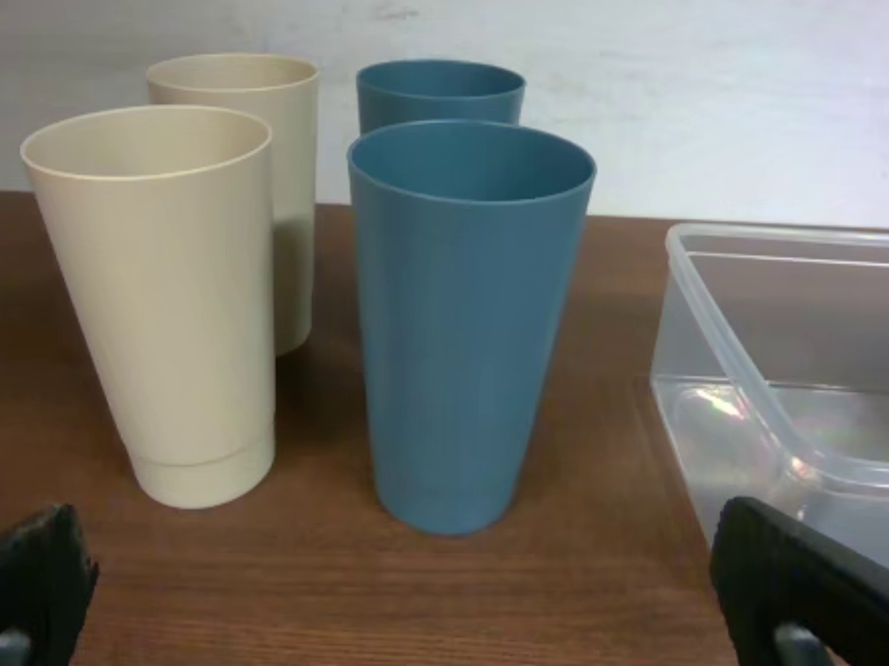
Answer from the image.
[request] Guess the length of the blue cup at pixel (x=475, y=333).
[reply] 17.7 cm
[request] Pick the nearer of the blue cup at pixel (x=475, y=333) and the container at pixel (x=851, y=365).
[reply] the blue cup
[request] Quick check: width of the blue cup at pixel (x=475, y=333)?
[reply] 7.4 cm
